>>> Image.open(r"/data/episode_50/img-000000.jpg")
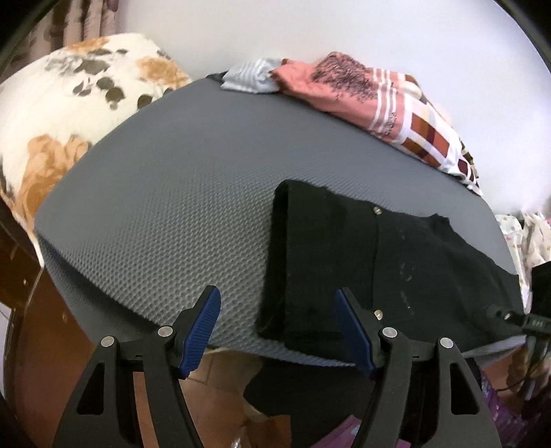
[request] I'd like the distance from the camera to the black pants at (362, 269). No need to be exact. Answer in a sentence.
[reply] Seen from the camera, the black pants at (362, 269) lie at a depth of 7 in.
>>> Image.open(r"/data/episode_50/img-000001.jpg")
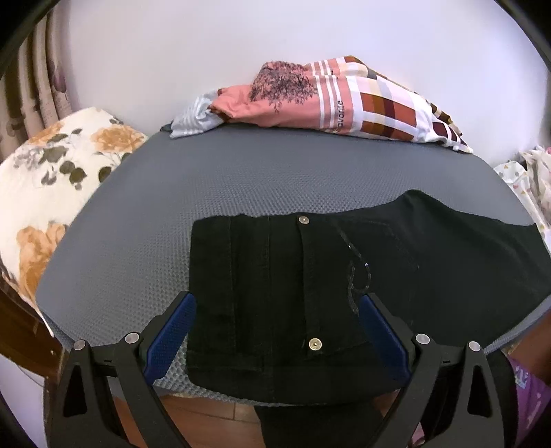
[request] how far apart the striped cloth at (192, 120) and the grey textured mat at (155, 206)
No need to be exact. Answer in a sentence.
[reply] Between the striped cloth at (192, 120) and the grey textured mat at (155, 206), the distance is 12 in.
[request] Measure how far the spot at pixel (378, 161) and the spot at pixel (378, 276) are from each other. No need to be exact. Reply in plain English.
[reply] Straight-line distance, the spot at pixel (378, 161) to the spot at pixel (378, 276): 11 in.
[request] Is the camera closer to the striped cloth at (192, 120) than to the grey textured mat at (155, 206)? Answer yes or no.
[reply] No
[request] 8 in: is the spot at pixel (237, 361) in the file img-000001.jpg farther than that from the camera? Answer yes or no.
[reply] No
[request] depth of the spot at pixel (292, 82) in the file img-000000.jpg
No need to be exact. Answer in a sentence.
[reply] In camera coordinates, the spot at pixel (292, 82) in the file img-000000.jpg has a depth of 17 in.
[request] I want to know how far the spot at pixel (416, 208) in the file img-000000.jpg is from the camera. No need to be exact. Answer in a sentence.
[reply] The spot at pixel (416, 208) in the file img-000000.jpg appears at a camera distance of 13 in.
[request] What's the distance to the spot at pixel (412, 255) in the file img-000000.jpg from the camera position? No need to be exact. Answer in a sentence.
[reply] The spot at pixel (412, 255) in the file img-000000.jpg sits 8 in from the camera.
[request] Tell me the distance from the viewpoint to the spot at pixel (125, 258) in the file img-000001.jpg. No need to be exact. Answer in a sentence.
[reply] The spot at pixel (125, 258) in the file img-000001.jpg sits 9 in from the camera.
